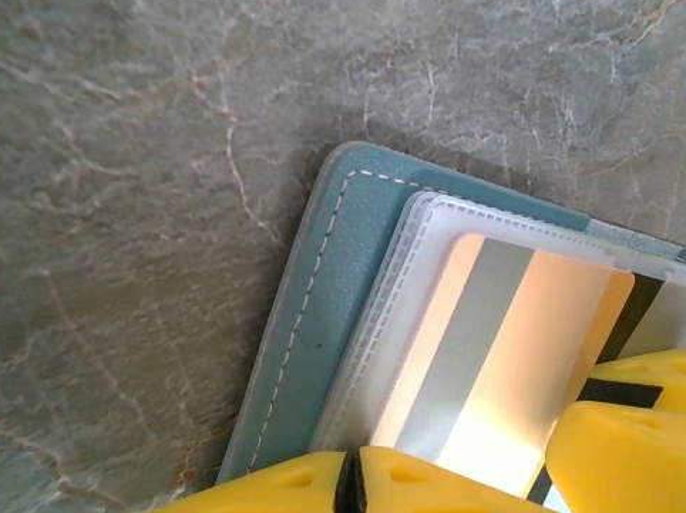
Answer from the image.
**Question:** I'd like the distance from the camera to the spot at x=319, y=461. A rough figure will do.
**Answer:** 0.08 metres

**Question:** How far from the spot at x=194, y=105 is the spot at x=322, y=279? A rough figure will do.
**Answer:** 0.03 metres

**Question:** Is distance camera to the spot at x=336, y=185 smaller than 0.11 metres?
**Answer:** Yes

**Question:** I want to know how far the spot at x=322, y=279 is from the camera. A rough figure will do.
**Answer:** 0.08 metres

